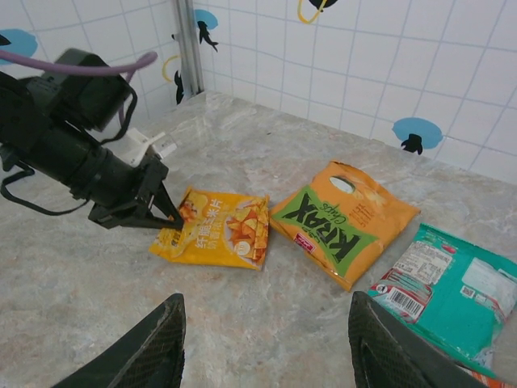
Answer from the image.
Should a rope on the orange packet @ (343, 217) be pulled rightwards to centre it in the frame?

no

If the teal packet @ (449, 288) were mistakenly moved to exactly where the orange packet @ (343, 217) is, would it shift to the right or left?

left

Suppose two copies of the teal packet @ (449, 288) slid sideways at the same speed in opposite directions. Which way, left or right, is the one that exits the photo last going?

left

